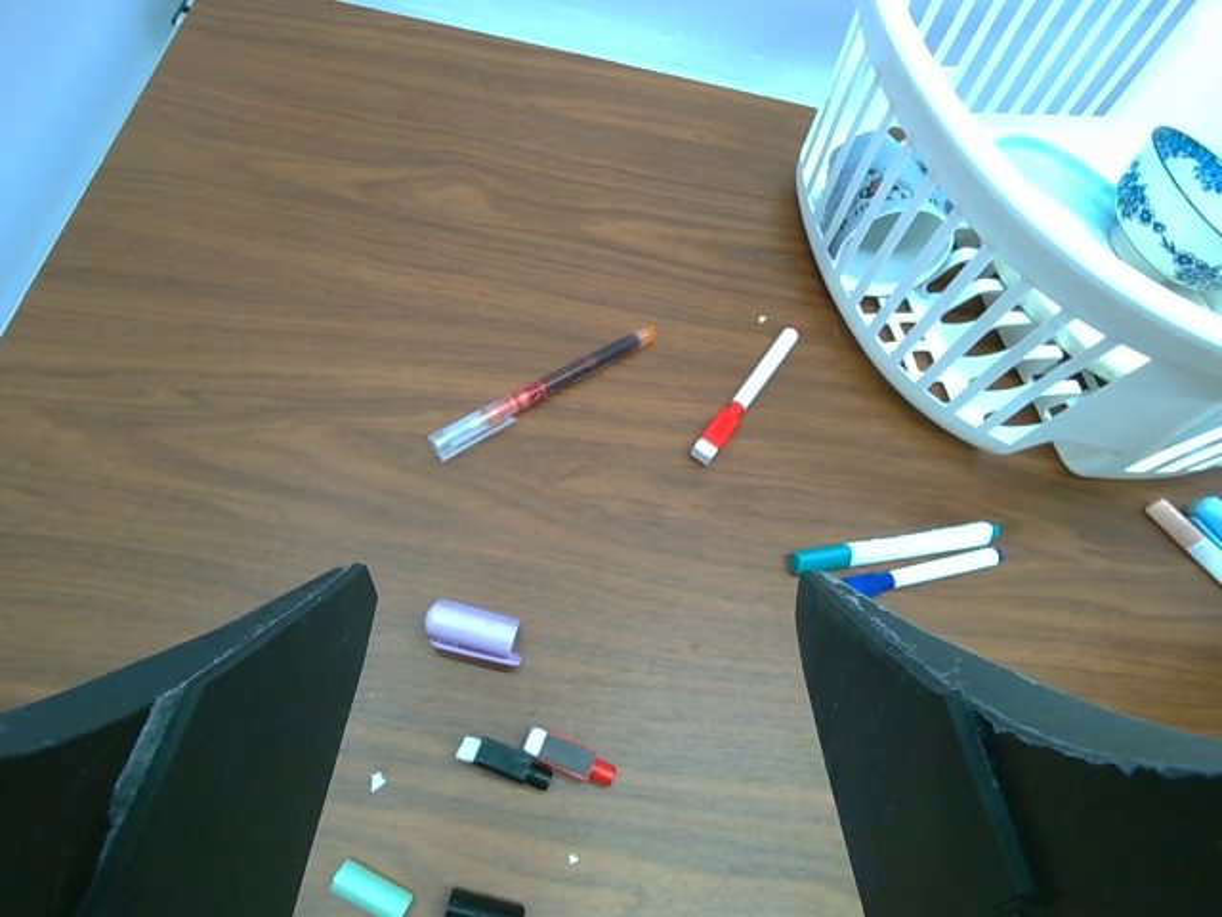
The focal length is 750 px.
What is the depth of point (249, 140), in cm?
44.3
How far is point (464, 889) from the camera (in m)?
0.293
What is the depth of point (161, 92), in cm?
44.8
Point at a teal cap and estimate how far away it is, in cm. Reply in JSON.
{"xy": [833, 554], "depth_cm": 37.9}
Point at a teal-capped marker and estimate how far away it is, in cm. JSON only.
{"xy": [969, 535], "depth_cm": 39.9}
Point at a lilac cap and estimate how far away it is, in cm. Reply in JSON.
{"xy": [461, 629], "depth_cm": 32.1}
